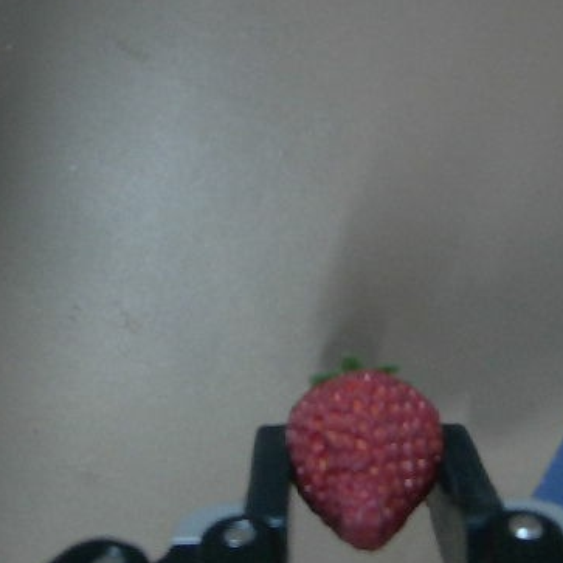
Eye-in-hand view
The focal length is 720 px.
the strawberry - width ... 29 millimetres
